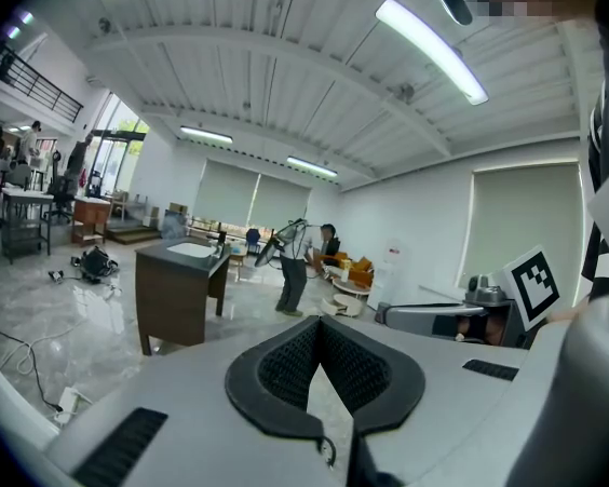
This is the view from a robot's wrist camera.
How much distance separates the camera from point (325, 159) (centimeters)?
325.7cm.

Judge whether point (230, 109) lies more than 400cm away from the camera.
No.

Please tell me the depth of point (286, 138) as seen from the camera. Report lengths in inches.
115.1in.

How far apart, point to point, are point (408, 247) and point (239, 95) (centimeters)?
382.4cm.

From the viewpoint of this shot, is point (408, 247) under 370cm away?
Yes.

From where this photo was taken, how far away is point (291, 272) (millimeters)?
1957mm.

